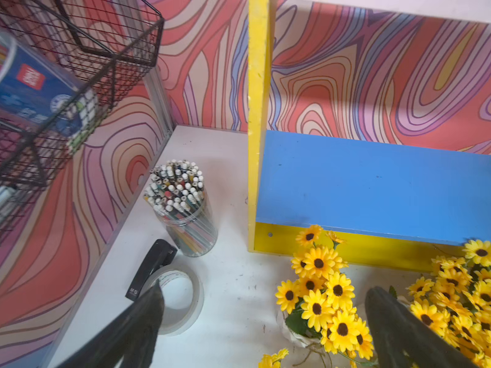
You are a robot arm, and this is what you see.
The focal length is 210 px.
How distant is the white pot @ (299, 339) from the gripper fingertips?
26.0 cm
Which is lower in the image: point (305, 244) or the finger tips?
the finger tips
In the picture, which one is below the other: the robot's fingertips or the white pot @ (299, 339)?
the white pot @ (299, 339)
